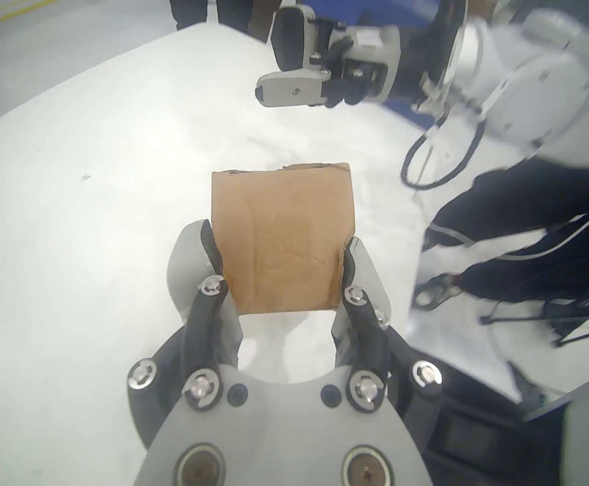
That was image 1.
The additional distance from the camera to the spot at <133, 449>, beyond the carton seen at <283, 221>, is 3.3 cm.
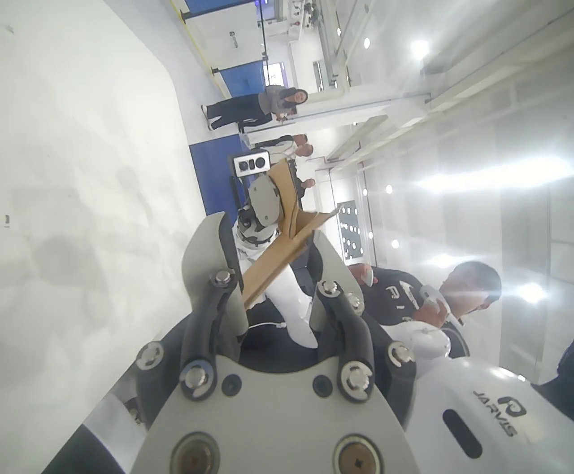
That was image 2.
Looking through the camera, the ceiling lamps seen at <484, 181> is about 397.3 cm away.
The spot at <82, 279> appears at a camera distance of 23.6 cm.
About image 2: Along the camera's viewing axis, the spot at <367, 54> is 517.3 cm out.
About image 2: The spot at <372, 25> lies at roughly 462.8 cm from the camera.
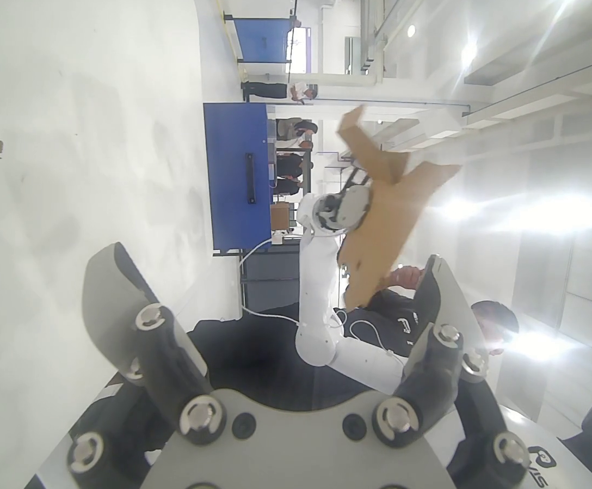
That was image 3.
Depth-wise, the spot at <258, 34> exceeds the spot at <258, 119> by 329.2 cm.
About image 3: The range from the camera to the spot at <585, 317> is 345.9 cm.
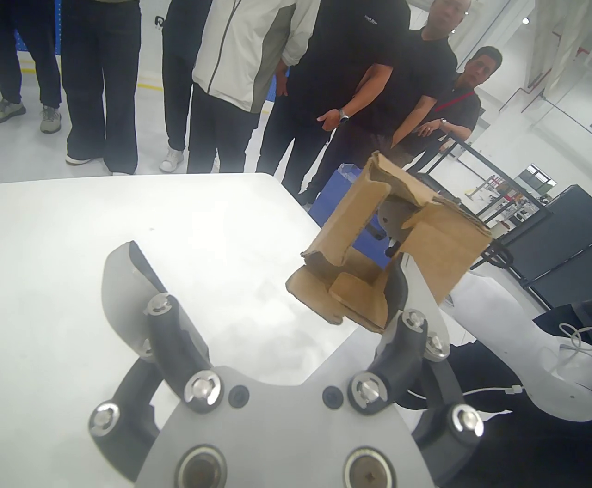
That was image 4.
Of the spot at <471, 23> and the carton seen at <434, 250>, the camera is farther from the spot at <471, 23>.
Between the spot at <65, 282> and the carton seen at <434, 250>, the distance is 48.6 cm.
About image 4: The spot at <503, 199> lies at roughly 390.2 cm from the camera.
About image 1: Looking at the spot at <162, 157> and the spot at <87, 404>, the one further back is the spot at <162, 157>.
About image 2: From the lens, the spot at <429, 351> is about 46.0 cm away.
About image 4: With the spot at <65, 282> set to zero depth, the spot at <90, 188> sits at 12.9 cm.
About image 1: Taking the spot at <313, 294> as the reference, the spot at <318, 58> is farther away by 3.0 cm.
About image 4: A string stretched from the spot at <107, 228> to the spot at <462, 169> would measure 605.2 cm.
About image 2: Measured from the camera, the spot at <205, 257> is 10.4 cm away.
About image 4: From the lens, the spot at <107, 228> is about 42.0 cm away.
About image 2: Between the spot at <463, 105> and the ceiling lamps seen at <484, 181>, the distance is 163.2 cm.
